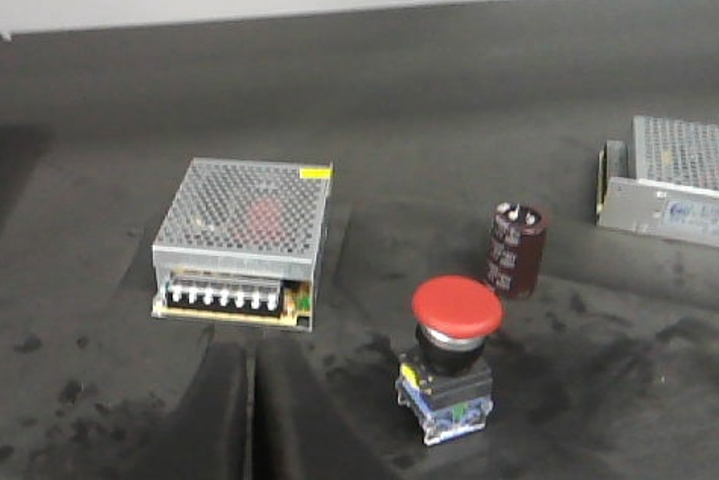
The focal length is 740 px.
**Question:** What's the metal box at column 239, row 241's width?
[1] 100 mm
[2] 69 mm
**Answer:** 1

